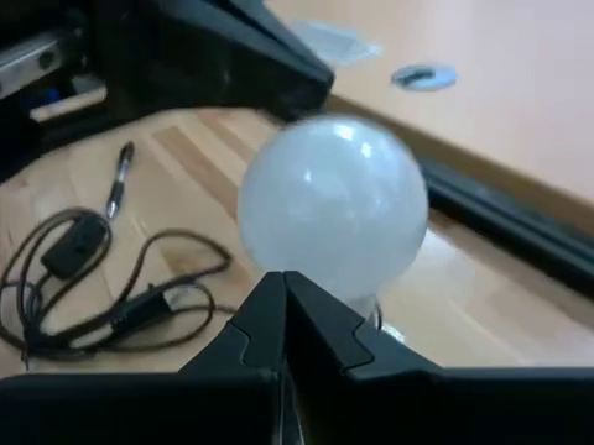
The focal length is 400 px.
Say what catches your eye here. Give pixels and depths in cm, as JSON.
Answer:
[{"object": "pen", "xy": [120, 173], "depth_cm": 40.9}]

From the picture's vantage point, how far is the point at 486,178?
362 mm

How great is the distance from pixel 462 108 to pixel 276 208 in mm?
375

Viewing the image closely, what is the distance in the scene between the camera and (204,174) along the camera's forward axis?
0.40 m

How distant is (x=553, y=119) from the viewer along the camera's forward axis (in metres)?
0.40

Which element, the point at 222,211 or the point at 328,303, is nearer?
the point at 328,303

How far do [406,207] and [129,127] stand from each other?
472mm

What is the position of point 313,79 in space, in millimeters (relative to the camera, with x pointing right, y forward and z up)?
(5, 141, 50)

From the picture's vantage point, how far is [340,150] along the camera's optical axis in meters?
0.13

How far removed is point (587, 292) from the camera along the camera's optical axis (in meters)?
0.25

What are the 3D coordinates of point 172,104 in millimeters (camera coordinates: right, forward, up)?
(-48, 153, 46)

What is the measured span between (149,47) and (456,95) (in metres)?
0.41

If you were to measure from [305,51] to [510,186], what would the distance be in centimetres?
26.4

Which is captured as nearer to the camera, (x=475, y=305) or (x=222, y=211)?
(x=475, y=305)

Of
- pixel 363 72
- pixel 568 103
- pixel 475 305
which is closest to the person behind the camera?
pixel 475 305

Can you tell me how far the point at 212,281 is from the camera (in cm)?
28.7

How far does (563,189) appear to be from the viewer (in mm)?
320

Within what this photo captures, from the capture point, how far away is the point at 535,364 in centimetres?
22.3
